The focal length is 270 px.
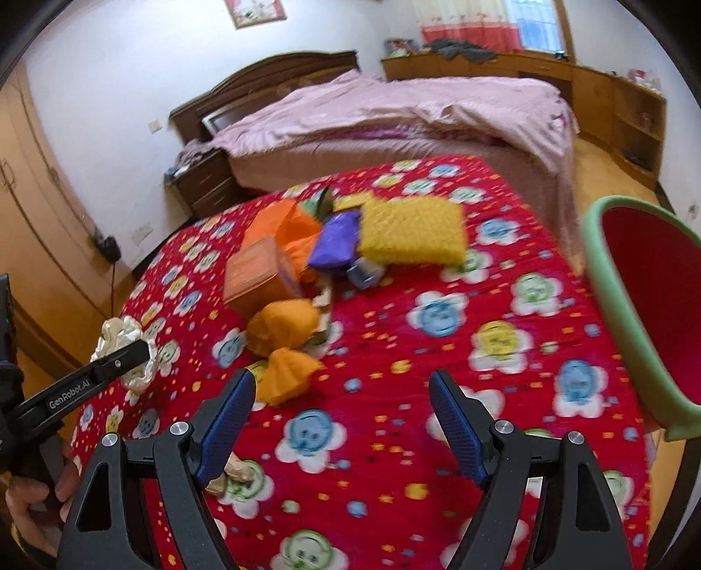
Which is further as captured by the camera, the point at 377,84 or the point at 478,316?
the point at 377,84

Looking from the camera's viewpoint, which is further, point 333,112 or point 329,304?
point 333,112

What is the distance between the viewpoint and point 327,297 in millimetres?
193

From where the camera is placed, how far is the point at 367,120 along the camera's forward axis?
2.650 ft

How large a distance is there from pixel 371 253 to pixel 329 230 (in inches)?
2.01

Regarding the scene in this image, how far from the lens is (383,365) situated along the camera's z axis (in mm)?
157

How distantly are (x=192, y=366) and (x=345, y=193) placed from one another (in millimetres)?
261

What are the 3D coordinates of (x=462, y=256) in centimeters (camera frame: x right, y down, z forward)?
(8.5, -3.1, 18.0)

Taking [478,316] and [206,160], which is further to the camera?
[206,160]

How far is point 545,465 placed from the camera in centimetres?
5.4

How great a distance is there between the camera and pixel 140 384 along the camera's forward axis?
15.6 cm

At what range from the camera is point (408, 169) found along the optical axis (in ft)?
1.073

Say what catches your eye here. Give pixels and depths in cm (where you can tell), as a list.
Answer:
- yellow foam net (412,232)
- purple wrapper (334,240): 20.8 cm

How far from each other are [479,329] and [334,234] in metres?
0.131

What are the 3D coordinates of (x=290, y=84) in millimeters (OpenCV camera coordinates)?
(-477, -1901, 1799)

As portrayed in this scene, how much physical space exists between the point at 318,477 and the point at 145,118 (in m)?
2.244

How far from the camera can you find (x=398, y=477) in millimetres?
111

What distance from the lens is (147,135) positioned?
128.0 cm
